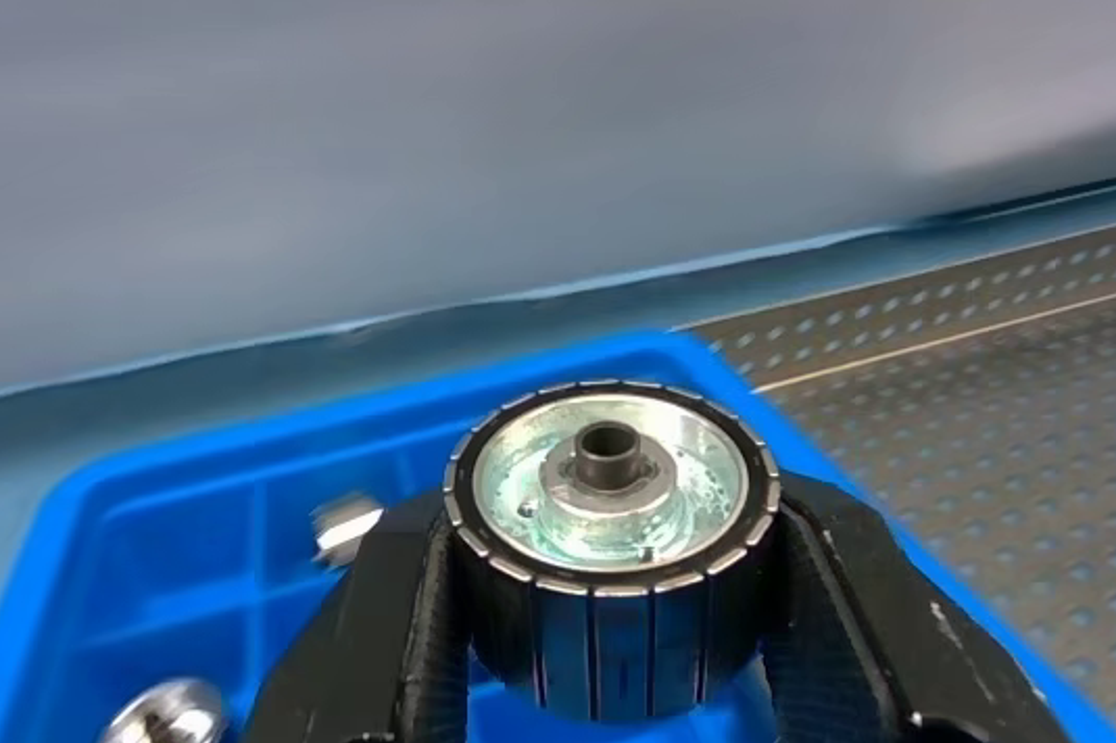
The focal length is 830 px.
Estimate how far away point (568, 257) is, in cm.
48.1
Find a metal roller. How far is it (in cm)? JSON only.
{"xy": [612, 506], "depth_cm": 8.4}
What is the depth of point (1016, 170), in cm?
52.7
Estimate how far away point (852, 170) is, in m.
0.50
